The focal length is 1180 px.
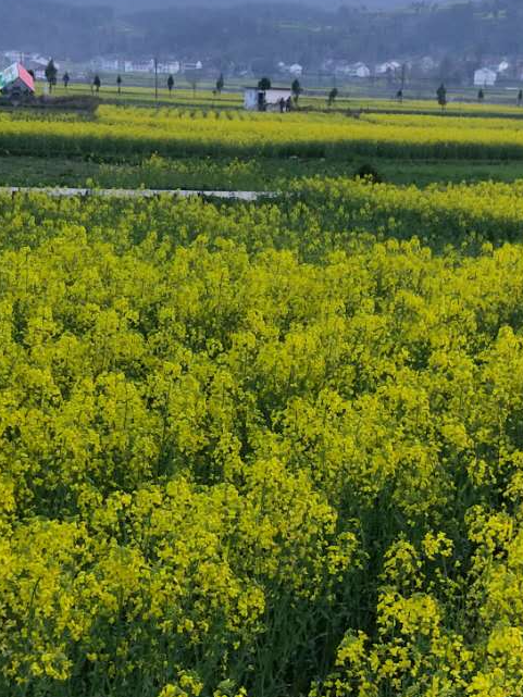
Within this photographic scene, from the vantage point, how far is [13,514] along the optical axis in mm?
6380

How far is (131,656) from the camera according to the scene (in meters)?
5.18

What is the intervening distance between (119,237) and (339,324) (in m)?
6.70

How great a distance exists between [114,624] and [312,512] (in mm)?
1254

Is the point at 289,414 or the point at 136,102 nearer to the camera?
the point at 289,414

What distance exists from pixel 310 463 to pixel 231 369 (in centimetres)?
281

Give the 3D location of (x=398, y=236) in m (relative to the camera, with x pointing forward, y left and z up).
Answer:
(22.54, -2.55, 2.08)

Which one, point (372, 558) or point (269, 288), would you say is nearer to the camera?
point (372, 558)

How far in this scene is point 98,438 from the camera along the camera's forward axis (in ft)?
23.9

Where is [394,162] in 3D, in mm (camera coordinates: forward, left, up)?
(41660, -4540, 6388)

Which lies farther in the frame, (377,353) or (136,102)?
(136,102)

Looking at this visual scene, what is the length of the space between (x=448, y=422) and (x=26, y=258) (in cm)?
758

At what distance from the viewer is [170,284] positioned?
1403cm

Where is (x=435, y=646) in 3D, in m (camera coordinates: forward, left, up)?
(4.98, -0.73, -1.26)

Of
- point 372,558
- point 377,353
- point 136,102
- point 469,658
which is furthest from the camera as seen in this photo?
point 136,102

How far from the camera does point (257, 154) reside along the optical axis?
37967mm

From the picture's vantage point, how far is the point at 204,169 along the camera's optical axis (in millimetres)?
32103

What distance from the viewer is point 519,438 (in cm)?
986

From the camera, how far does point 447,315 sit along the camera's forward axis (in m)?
13.2

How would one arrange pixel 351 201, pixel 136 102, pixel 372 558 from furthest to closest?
pixel 136 102
pixel 351 201
pixel 372 558

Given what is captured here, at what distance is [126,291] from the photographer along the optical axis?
12.9 metres

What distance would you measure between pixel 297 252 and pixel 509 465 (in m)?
9.05

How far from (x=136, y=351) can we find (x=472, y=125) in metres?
51.5
